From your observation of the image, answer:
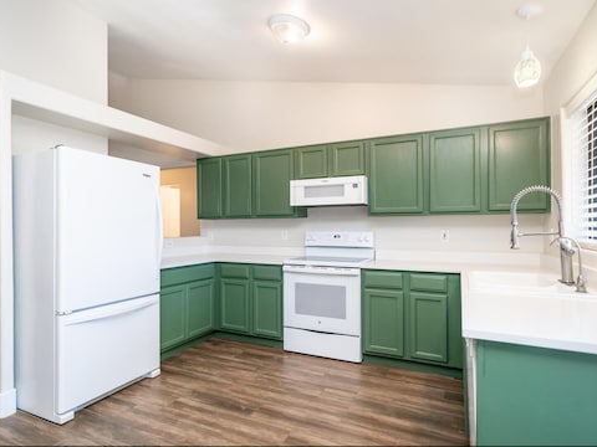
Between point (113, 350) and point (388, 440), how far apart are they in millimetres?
1849

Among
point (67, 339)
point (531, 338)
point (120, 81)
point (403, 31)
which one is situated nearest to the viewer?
point (531, 338)

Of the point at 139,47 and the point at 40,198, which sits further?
the point at 139,47

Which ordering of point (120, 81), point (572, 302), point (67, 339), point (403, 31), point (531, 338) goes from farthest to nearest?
point (120, 81)
point (403, 31)
point (67, 339)
point (572, 302)
point (531, 338)

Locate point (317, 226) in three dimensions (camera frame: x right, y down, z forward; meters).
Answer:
(0.21, 0.03, 3.94)

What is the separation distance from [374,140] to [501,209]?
1.22m

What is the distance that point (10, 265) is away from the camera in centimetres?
223

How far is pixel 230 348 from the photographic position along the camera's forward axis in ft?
11.4

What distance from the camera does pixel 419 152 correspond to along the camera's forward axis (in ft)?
10.5

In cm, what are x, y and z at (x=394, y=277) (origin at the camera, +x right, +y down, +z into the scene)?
(80, 45, 301)

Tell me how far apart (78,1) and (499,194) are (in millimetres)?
3726

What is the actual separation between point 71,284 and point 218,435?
4.10 ft

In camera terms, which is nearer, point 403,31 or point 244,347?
point 403,31

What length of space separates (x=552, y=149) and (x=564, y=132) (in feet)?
0.66

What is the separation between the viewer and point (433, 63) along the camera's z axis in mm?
3034

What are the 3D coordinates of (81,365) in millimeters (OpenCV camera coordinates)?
(-1364, 894, 2227)

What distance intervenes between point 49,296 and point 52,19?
7.05 feet

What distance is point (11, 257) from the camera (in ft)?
7.35

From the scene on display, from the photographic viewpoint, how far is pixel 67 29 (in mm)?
2846

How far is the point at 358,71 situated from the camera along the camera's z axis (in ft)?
11.3

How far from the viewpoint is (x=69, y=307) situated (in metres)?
2.15

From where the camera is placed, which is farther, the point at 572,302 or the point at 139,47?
the point at 139,47

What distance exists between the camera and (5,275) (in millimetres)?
2198
